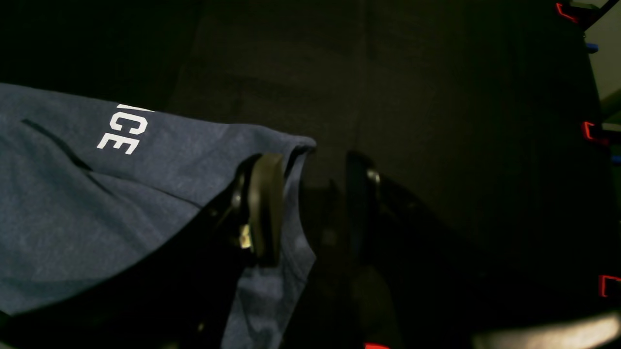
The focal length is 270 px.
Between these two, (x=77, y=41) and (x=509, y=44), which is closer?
(x=77, y=41)

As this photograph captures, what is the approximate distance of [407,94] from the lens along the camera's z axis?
378 millimetres

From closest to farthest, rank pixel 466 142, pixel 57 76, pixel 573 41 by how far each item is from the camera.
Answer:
pixel 57 76, pixel 466 142, pixel 573 41

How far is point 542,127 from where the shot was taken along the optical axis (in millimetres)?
423

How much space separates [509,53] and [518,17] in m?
0.107

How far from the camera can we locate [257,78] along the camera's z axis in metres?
0.327

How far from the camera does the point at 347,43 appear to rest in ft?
1.247

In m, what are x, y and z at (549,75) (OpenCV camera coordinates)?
(0.424, -0.177, 0.468)

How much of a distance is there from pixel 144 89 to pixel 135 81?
0.013 m

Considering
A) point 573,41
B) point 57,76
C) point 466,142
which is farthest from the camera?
point 573,41

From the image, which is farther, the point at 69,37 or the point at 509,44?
the point at 509,44

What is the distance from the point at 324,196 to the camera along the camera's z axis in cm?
30.4

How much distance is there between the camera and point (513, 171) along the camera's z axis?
0.380 meters

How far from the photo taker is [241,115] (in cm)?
30.6

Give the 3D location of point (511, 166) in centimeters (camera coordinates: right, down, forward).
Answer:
(28.9, -1.1, 38.3)

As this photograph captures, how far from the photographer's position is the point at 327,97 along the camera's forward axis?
1.127ft

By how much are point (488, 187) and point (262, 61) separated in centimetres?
34.4

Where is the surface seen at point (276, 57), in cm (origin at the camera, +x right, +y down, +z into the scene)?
(-4.5, -15.1, 34.3)

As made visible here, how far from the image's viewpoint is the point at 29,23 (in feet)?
0.909

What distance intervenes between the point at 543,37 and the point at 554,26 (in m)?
0.059

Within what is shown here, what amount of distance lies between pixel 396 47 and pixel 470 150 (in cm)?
18.6

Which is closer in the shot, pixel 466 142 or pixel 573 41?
pixel 466 142

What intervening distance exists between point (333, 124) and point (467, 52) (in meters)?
0.289
